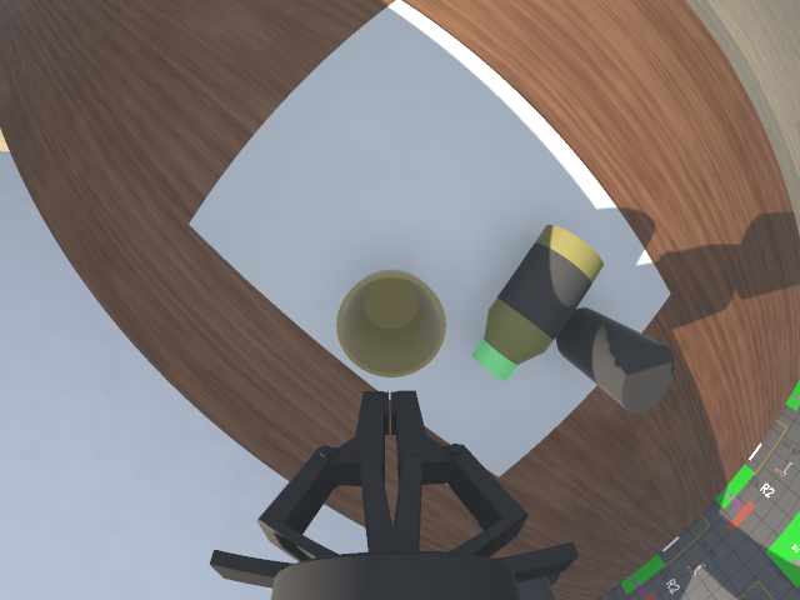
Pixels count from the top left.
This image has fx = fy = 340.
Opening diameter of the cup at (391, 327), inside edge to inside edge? 0.05 m
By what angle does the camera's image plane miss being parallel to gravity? 77°
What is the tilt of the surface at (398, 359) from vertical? 5°
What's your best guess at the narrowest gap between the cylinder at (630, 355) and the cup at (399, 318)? 0.10 m
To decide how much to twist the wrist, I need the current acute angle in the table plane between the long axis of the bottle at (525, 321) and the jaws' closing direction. 55°
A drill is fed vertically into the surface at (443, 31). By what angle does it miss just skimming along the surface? 84°
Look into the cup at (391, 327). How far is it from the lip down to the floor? 0.05 m
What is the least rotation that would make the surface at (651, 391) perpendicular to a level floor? 90°
